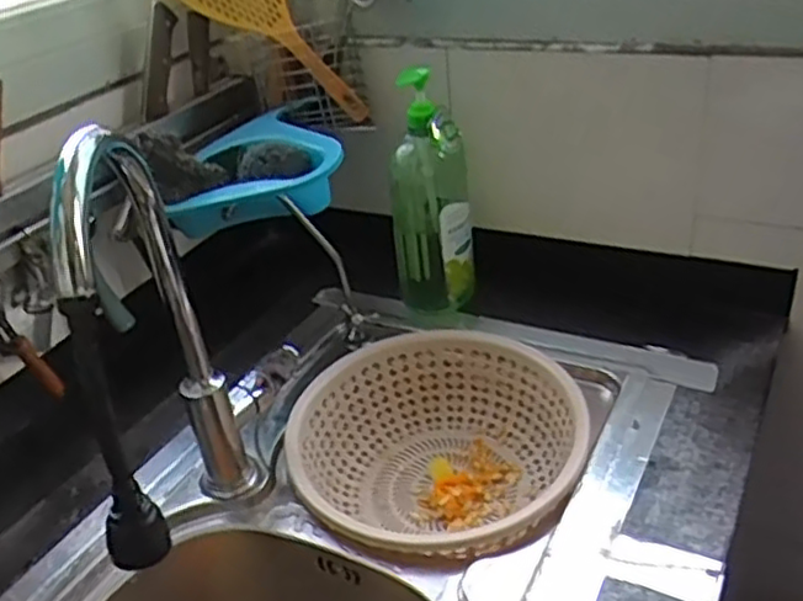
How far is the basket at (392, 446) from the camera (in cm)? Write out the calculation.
Endpoints: (284, 444), (590, 444)
Actual size ≈ 31.8 cm
Apparent size = 590 - 284 = 306 px
Focal length ≈ 800 px
Distance from the camera = focal length × actual size / apparent size = 800 × 31.8 / 306 = 83.1 cm
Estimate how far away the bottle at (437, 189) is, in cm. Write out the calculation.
Endpoints: (420, 66), (439, 313)
Actual size ≈ 29.7 cm
Apparent size = √((439 - 420)² + (313 - 66)²) = 248 px
Distance from the camera = focal length × actual size / apparent size = 800 × 29.7 / 248 = 95.8 cm
